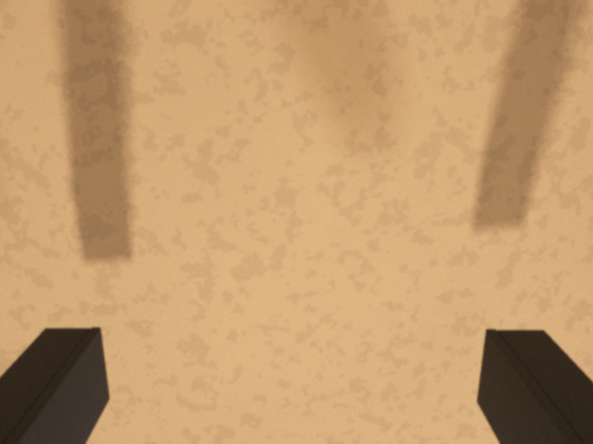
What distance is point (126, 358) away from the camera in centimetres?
11.0

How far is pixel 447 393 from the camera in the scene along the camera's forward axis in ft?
0.389

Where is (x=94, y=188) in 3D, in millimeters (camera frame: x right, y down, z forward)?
(-39, -7, 97)

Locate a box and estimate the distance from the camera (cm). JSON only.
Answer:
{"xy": [275, 207], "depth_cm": 10.1}

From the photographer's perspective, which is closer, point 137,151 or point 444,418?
point 137,151

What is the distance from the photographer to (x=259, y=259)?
10.4 cm

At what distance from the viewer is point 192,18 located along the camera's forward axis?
0.288 ft

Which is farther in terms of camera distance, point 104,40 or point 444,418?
point 444,418

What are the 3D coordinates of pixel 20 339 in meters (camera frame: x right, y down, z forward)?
(-0.059, 0.025, 0.107)

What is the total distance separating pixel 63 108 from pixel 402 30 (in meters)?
0.063

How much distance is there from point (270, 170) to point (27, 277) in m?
0.055

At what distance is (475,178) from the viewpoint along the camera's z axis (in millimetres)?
101

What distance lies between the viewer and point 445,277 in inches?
4.26

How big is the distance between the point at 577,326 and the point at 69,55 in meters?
0.118

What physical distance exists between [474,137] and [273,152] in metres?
0.039

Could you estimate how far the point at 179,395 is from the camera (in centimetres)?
11.4

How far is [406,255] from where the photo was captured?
10.6 cm
